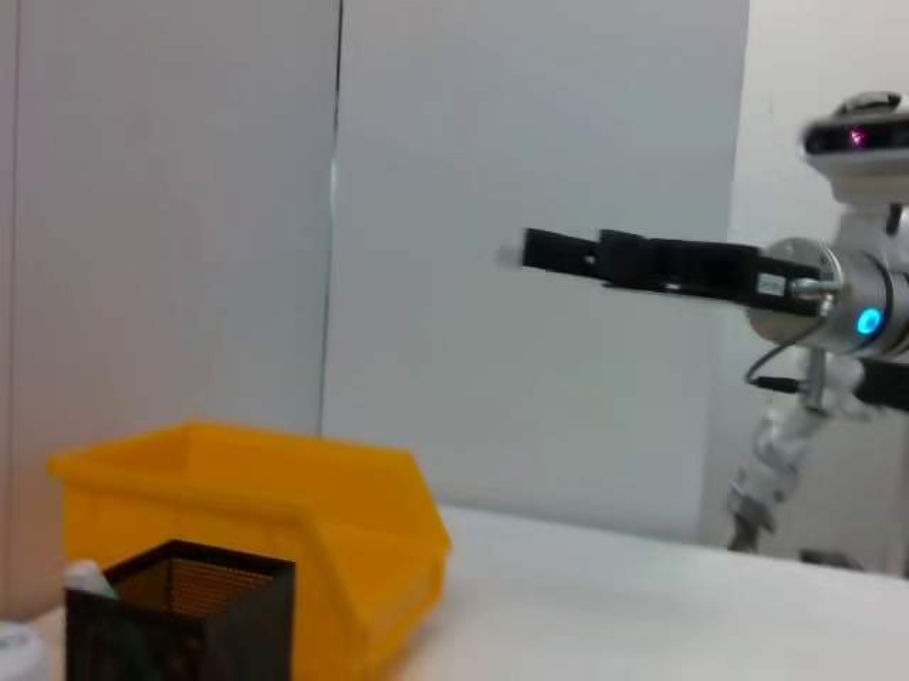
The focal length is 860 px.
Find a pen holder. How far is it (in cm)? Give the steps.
Location: (222, 634)
Opposite edges: (67, 611), (293, 611)
Span in the image = 293 - 67 = 226 px
True span ~ 9.4 cm
Depth = focal length * true span / span in the image = 860 * 9.4 / 226 = 35.8 cm
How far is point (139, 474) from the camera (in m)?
0.50
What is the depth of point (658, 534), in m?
0.84
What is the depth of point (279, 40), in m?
0.80
